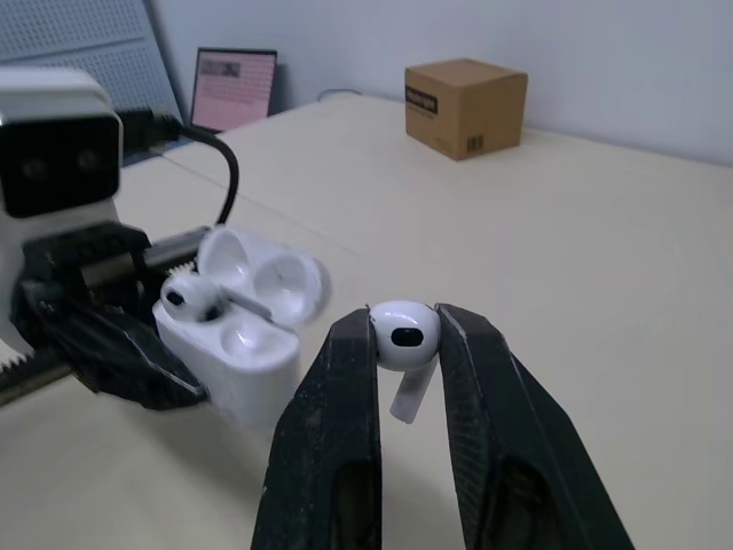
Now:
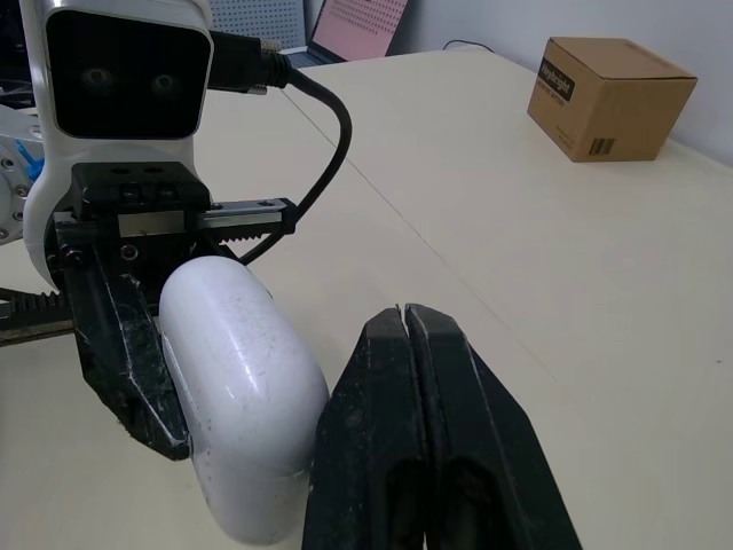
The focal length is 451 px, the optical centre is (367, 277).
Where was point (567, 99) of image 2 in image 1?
[435, 112]
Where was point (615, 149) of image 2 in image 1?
[486, 143]
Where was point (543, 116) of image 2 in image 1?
[420, 132]
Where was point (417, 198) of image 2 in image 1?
[335, 221]
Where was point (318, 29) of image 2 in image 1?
[196, 112]
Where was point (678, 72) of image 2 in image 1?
[511, 72]
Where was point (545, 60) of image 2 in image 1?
[408, 86]
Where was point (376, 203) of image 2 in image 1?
[300, 234]
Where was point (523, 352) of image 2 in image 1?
hidden
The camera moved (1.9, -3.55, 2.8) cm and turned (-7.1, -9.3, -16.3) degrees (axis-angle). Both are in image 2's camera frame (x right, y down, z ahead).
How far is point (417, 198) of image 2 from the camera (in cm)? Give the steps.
Same point in image 1: (335, 221)
Lens distortion: small
With the camera's turn undone = (335, 221) rotated by (7.1, 9.3, 16.3) degrees = (433, 167)
Disparity in y = 167 - 198 = -31 px
Pixels from centre = 167 - 277 = -110 px
Depth = (focal length · move down - pixels from centre · move ahead) / disparity = (451 · (-3.55) - (-110) · 2.8) / (-31) = (-1601.05 - (-308)) / (-31) = -1293.05 / (-31) = 41.7 cm
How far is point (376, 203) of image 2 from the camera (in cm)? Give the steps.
Same point in image 1: (300, 234)
Lens distortion: small
With the camera's turn undone = (300, 234) rotated by (7.1, 9.3, 16.3) degrees = (395, 171)
Disparity in y = 171 - 203 = -32 px
Pixels from centre = 171 - 277 = -106 px
Depth = (focal length · move down - pixels from centre · move ahead) / disparity = (451 · (-3.55) - (-106) · 2.8) / (-32) = (-1601.05 - (-296.8)) / (-32) = -1304.25 / (-32) = 40.8 cm
